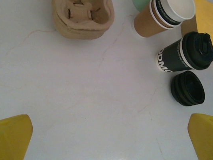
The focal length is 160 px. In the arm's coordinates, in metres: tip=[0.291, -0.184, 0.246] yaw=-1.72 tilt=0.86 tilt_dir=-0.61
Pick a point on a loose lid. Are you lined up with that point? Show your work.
Loose lid: at (187, 88)
Where the gripper would land if lowered straight down: (53, 115)
Gap right in the picture ≈ 0.302 m
Gap up in the picture ≈ 0.060 m
Picture right, in the arm's axes = (cos(yaw), sin(yaw)) = (cos(-1.72), sin(-1.72)) = (-0.149, -0.989)
Picture up, in the arm's axes = (-sin(yaw), cos(yaw)) = (0.989, -0.149)
Move = gap right * picture right + gap up * picture up = 0.302 * (-0.149, -0.989) + 0.060 * (0.989, -0.149) = (0.014, -0.308) m
Goal = tip + move = (0.291, -0.184) + (0.014, -0.308) = (0.305, -0.492) m
Length of the move = sqrt(0.014^2 + (-0.308)^2) = 0.308 m
Lined up (within 0.02 m)? 0.308 >= 0.02, so no
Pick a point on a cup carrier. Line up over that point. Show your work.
Cup carrier: at (82, 8)
Where the gripper would land if lowered straight down: (53, 115)
Gap right in the picture ≈ 0.030 m
Gap up in the picture ≈ 0.206 m
Picture right, in the arm's axes = (cos(yaw), sin(yaw)) = (cos(-1.72), sin(-1.72)) = (-0.149, -0.989)
Picture up, in the arm's axes = (-sin(yaw), cos(yaw)) = (0.989, -0.149)
Move = gap right * picture right + gap up * picture up = 0.030 * (-0.149, -0.989) + 0.206 * (0.989, -0.149) = (0.199, -0.060) m
Goal = tip + move = (0.291, -0.184) + (0.199, -0.060) = (0.490, -0.244) m
Length of the move = sqrt(0.199^2 + (-0.060)^2) = 0.208 m
Already lined up (within 0.02 m)? 0.208 >= 0.02, so no
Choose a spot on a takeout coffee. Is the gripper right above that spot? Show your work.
Takeout coffee: at (186, 53)
Where the gripper would land if lowered straight down: (53, 115)
Gap right in the picture ≈ 0.245 m
Gap up in the picture ≈ 0.123 m
Picture right, in the arm's axes = (cos(yaw), sin(yaw)) = (cos(-1.72), sin(-1.72)) = (-0.149, -0.989)
Picture up, in the arm's axes = (-sin(yaw), cos(yaw)) = (0.989, -0.149)
Move = gap right * picture right + gap up * picture up = 0.245 * (-0.149, -0.989) + 0.123 * (0.989, -0.149) = (0.085, -0.261) m
Goal = tip + move = (0.291, -0.184) + (0.085, -0.261) = (0.376, -0.445) m
Length of the move = sqrt(0.085^2 + (-0.261)^2) = 0.274 m
Lined up (within 0.02 m)? 0.274 >= 0.02, so no
